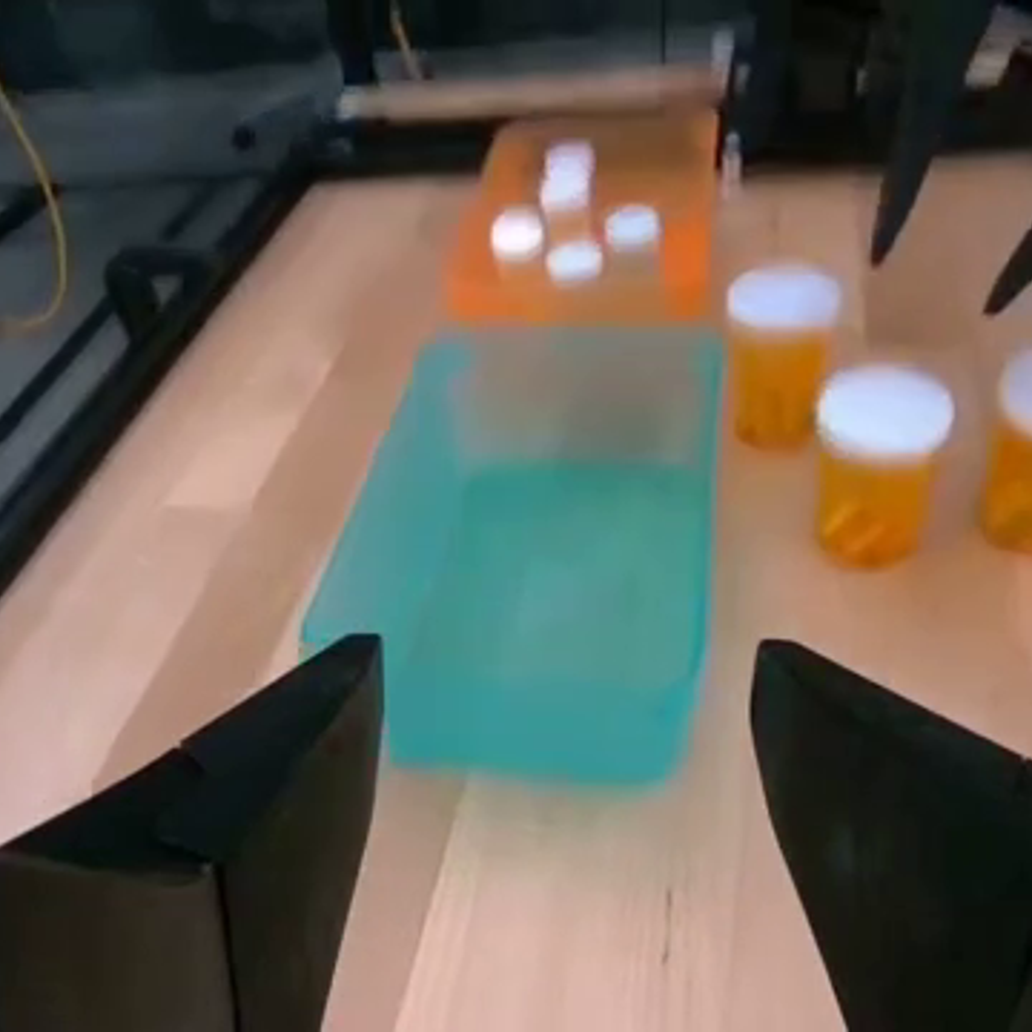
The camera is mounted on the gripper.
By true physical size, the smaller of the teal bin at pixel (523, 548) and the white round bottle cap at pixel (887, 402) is the white round bottle cap.
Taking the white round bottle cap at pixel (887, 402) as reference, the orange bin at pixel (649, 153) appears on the left side in the photo.
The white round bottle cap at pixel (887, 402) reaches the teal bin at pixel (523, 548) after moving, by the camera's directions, 13 centimeters left, 5 centimeters down and 7 centimeters forward.
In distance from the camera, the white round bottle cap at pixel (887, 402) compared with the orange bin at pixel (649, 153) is closer.
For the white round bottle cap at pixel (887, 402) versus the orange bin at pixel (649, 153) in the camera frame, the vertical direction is down.
